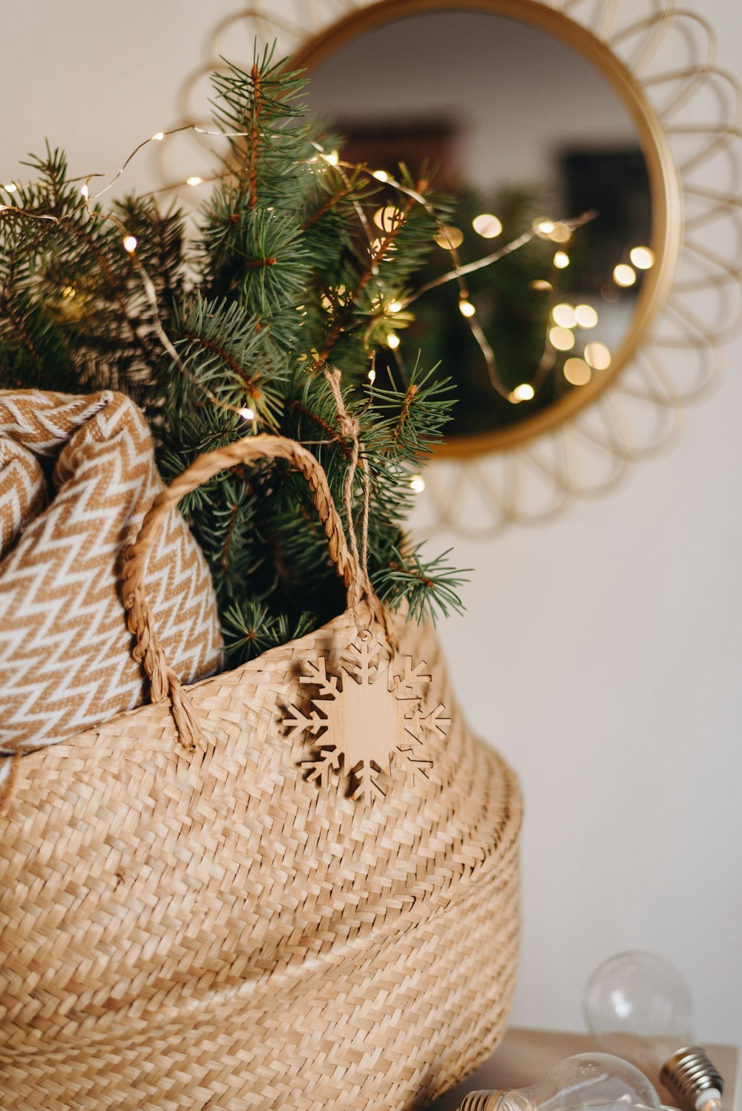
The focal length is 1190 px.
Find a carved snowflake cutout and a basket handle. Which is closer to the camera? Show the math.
Carved snowflake cutout: at (366, 719), depth ≈ 73.4 cm
Basket handle: at (153, 526), depth ≈ 65.6 cm
Comparison: 65.6 < 73.4
Answer: basket handle
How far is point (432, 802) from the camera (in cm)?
77.9
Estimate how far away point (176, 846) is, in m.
0.678
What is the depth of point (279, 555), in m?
0.848
